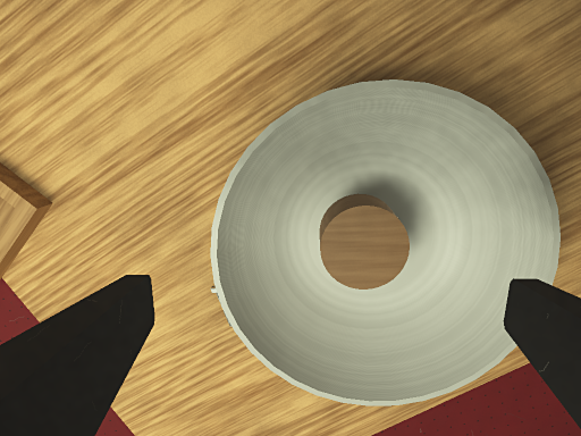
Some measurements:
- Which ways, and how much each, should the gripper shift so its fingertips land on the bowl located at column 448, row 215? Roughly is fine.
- Right by 0.07 metres, up by 0.00 metres, forward by 0.10 metres.
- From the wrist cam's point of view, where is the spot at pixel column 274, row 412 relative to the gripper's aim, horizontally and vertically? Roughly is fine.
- Left by 0.02 metres, down by 0.13 metres.
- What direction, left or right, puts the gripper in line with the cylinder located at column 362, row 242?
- Right.
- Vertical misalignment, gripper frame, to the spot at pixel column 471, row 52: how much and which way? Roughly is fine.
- Up by 0.08 metres.
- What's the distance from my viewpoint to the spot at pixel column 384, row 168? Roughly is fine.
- 0.21 metres.
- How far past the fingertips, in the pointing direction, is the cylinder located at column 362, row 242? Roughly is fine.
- 0.07 metres.
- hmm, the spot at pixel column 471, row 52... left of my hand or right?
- Right.
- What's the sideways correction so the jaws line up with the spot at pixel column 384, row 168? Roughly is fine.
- Right by 0.04 metres.
